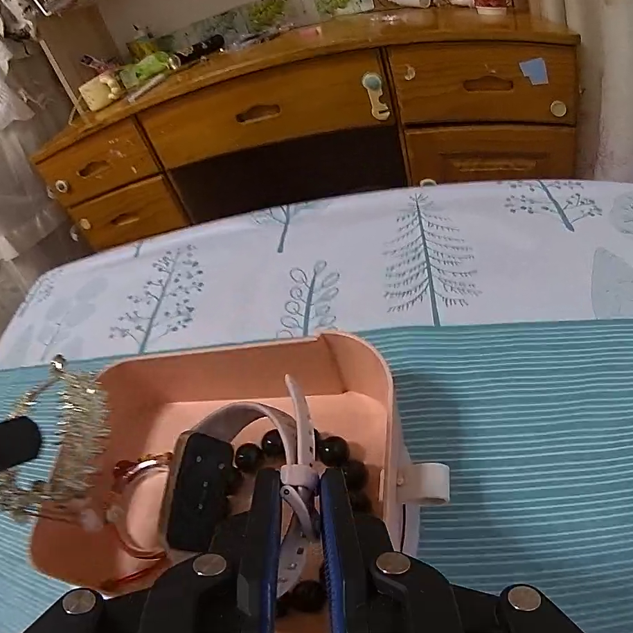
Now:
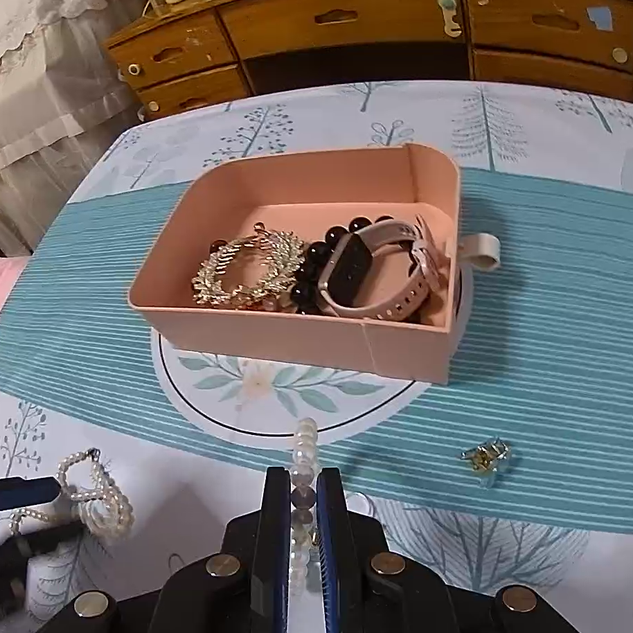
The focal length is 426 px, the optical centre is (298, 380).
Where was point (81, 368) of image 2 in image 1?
[7, 590]
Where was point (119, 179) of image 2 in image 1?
[32, 344]
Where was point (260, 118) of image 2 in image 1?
[169, 268]
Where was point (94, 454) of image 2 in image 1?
out of view
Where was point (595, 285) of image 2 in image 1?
[571, 477]
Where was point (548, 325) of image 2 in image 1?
[513, 549]
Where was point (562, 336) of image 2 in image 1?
[531, 560]
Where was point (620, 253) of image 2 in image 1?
[600, 417]
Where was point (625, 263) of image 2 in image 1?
[607, 430]
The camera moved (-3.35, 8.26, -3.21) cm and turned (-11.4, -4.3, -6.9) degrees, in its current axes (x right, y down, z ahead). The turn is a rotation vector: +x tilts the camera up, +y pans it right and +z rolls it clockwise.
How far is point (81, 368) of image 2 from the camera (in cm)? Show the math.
In image 1: (7, 590)
Lens distortion: too large to triangulate
Depth by eye ≈ 28.2 cm
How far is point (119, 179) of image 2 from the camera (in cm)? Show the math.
In image 1: (32, 344)
Lens distortion: too large to triangulate
Depth by eye ≈ 40.2 cm
